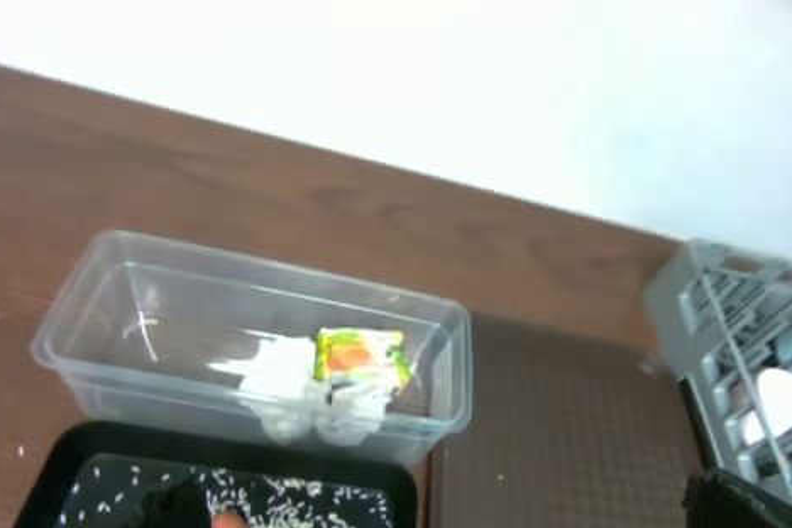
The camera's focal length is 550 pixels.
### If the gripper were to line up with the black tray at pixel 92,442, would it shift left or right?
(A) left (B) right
A

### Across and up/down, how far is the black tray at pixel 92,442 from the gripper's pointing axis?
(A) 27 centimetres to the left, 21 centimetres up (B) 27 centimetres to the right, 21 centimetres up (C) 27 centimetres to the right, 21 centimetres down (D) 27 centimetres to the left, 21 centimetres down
D

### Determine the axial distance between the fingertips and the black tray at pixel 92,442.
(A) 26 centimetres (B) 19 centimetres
A

